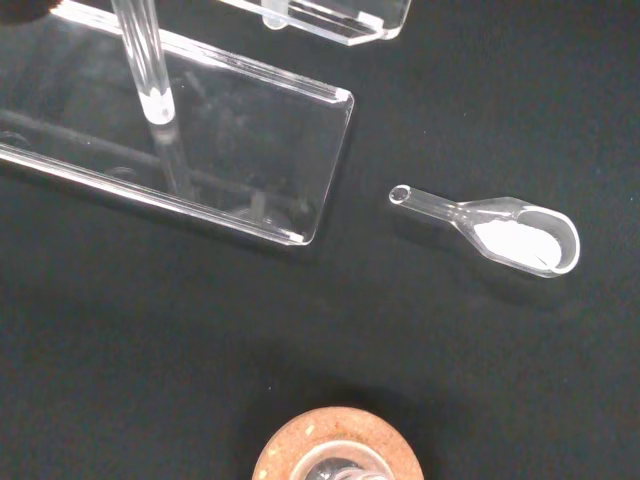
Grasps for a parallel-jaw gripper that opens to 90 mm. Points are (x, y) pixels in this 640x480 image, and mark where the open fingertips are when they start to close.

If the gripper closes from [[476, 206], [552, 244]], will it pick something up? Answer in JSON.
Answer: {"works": false, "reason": "too_narrow"}

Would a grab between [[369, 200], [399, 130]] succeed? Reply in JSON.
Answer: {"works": false, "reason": "misses"}

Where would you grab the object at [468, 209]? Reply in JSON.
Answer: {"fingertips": [[500, 261], [528, 190]]}

